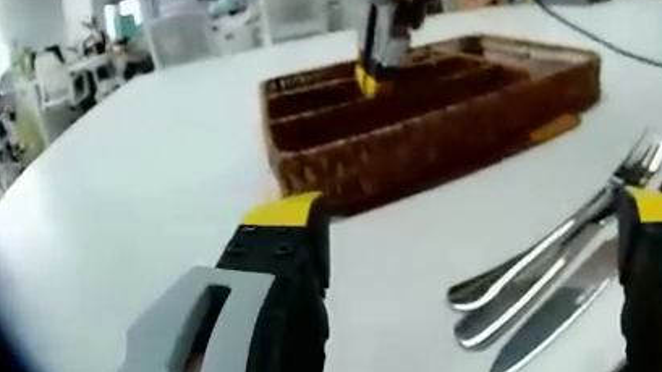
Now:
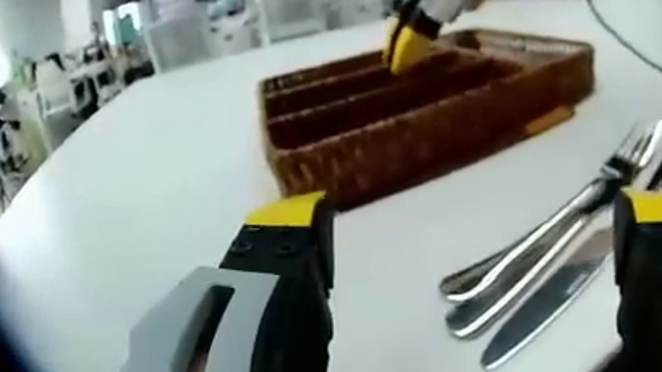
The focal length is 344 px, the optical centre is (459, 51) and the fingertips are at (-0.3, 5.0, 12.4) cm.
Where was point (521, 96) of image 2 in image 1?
[527, 104]
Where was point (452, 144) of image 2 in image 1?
[460, 150]
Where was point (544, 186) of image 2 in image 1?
[551, 195]
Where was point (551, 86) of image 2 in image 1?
[556, 95]
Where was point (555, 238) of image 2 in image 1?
[564, 248]
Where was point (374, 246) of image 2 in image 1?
[379, 254]
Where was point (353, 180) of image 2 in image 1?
[358, 184]
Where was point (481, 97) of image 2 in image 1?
[490, 103]
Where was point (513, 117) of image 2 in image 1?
[521, 124]
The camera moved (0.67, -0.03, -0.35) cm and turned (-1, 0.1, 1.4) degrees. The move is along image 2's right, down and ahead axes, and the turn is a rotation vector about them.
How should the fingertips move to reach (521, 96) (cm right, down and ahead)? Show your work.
In image 1: (527, 104)
Lens distortion: small
Without the rotation = (527, 104) rotated by (1, -0.1, -1.4) degrees = (527, 96)
Disparity in x = 527 - 521 = 6 px, too small to triangulate
Depth ~ 30.8 cm
Right of the camera ~ 5.7 cm
Down from the camera ~ 4.1 cm
Offset = (right, down, depth) - fingertips = (5.7, 4.1, 30.8) - (-0.3, 5.0, 12.4) = (6.0, -0.9, 18.4) cm
Between the fingers? no
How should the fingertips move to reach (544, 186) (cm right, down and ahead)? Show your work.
In image 1: (551, 195)
Lens distortion: too large to triangulate
Depth ~ 22.2 cm
Right of the camera ~ 5.9 cm
Down from the camera ~ 9.4 cm
Offset = (right, down, depth) - fingertips = (5.9, 9.4, 22.2) - (-0.3, 5.0, 12.4) = (6.2, 4.4, 9.8) cm
Between the fingers? no
